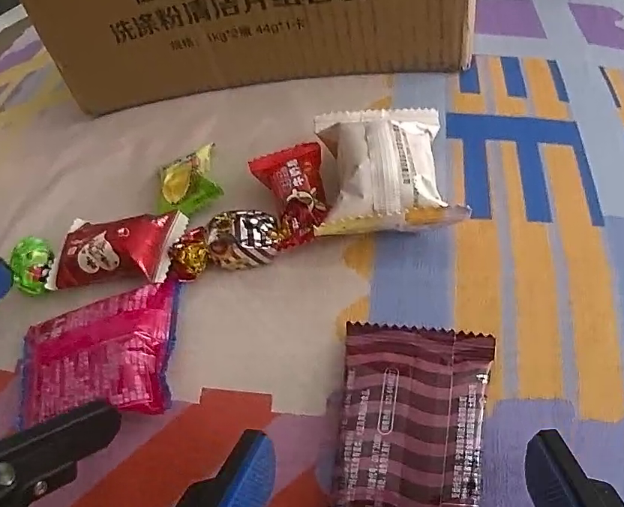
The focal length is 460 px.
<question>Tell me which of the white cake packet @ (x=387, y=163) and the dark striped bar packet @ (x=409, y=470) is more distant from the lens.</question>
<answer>white cake packet</answer>
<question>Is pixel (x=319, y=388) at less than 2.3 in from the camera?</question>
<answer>No.</answer>
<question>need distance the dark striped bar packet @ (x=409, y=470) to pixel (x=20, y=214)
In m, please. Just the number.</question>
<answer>0.250</answer>
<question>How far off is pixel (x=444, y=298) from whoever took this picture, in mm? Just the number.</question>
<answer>147</answer>
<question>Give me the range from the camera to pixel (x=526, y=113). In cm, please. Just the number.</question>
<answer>19.1</answer>
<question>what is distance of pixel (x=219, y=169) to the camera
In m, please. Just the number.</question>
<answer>0.208</answer>
